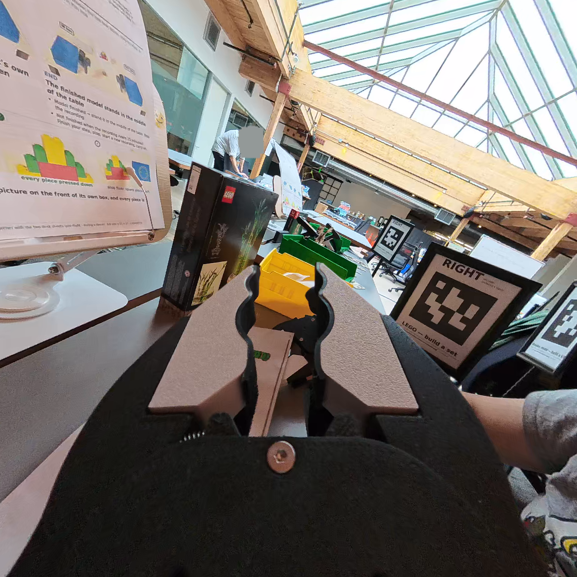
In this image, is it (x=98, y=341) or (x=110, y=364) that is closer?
(x=110, y=364)

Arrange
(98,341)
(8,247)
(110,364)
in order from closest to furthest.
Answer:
(8,247), (110,364), (98,341)

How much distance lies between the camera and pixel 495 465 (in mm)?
52

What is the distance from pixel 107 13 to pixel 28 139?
0.605 feet

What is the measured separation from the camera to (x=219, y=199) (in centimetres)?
36.0

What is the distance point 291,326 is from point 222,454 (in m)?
0.351

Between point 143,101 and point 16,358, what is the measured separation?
0.360m

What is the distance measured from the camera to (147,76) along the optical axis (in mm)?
333

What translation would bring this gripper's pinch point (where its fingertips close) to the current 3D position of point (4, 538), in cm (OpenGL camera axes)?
(-19.6, -18.7, -1.5)

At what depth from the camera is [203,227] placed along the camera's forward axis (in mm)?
371

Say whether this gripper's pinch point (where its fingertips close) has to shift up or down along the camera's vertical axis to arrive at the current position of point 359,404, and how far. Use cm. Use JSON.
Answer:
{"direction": "down", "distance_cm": 4.5}

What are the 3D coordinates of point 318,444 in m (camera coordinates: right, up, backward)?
(0.007, -0.034, -0.052)

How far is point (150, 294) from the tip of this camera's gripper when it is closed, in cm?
42.2

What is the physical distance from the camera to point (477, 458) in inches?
2.09

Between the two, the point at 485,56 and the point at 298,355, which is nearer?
the point at 298,355

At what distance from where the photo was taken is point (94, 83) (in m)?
0.273

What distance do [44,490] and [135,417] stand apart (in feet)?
0.786

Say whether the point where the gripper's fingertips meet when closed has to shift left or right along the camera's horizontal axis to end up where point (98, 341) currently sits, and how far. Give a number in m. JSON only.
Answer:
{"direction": "left", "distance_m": 0.261}

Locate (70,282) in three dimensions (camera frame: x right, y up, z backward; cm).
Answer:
(-36.2, 1.0, -40.2)

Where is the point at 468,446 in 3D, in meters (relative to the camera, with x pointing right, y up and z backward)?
(0.041, -0.036, -0.055)

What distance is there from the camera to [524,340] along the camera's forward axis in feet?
3.820

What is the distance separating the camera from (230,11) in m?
4.780

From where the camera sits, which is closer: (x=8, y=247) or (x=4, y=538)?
(x=4, y=538)

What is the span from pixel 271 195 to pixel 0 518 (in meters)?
0.500

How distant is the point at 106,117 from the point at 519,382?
122.1 cm

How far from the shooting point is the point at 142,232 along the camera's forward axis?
1.136 ft

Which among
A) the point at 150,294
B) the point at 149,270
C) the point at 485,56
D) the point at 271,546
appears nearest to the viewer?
the point at 271,546
